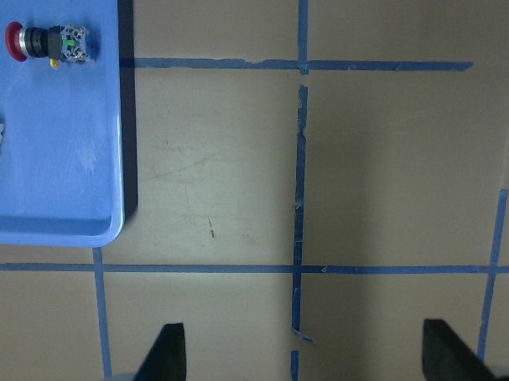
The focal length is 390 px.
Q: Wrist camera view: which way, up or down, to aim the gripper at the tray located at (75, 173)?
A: Up
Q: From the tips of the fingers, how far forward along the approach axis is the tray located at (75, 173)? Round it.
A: 0.29 m
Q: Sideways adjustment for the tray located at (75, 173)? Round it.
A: 0.24 m left
